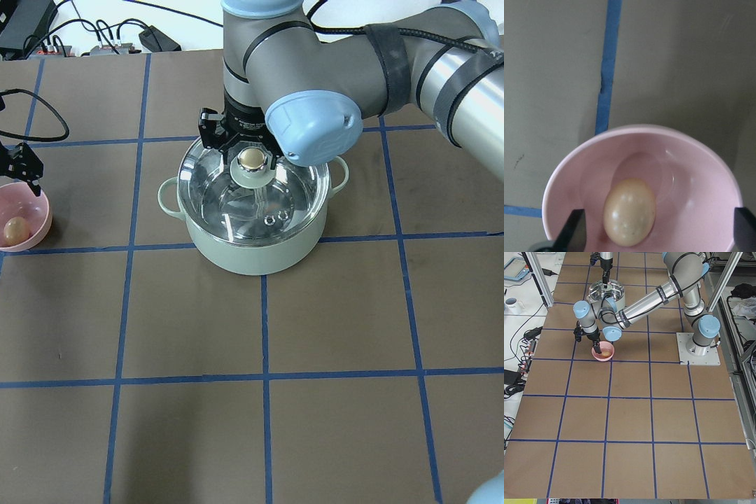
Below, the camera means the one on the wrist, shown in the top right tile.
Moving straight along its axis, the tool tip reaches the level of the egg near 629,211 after 3 cm.
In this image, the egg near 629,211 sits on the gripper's left.
